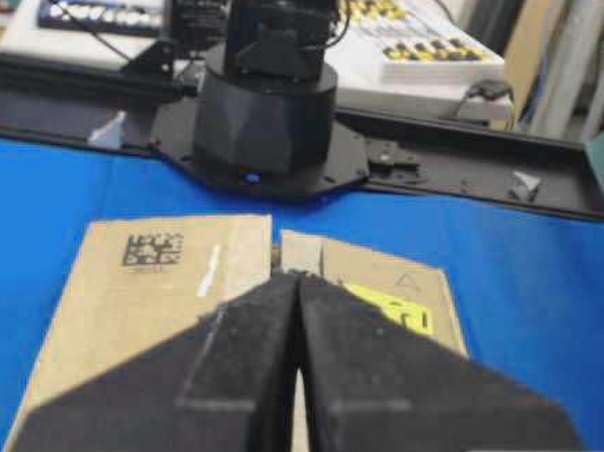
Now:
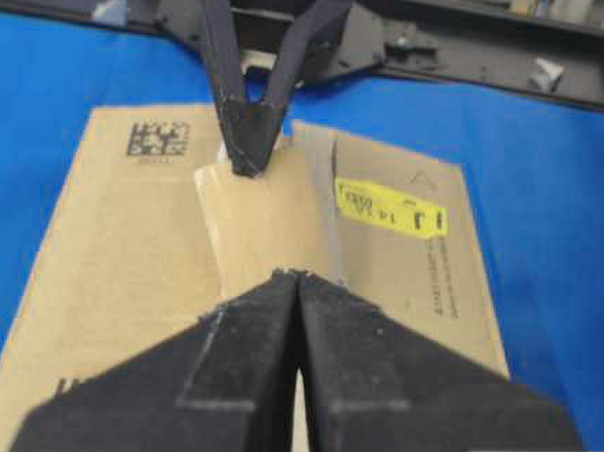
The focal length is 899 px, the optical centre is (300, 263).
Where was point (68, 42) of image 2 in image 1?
[64, 165]
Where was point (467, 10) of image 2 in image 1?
[446, 127]
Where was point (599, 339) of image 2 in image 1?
[589, 437]
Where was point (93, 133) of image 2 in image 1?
[91, 244]
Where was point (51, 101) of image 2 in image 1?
[48, 221]
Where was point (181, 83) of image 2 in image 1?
[173, 201]
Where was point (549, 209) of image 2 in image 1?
[533, 312]
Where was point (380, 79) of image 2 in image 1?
[365, 193]
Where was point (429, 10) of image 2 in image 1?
[409, 129]
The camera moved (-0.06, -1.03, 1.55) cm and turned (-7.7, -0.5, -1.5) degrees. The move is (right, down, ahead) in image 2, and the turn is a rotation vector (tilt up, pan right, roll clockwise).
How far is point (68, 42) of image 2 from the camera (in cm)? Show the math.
In image 1: (64, 165)
Lens distortion: small
With the camera's turn undone = (64, 165) rotated by (7.7, 0.5, 1.5) degrees = (71, 34)
Disparity in y = 34 - 42 = -8 px, too small to triangulate
Estimated depth ~ 72.6 cm
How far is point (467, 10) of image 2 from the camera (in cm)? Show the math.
In image 1: (446, 127)
Lens distortion: small
With the camera's turn undone = (446, 127) rotated by (7.7, 0.5, 1.5) degrees = (464, 4)
Disparity in y = 4 - 10 = -6 px, too small to triangulate
Estimated depth ~ 91.6 cm
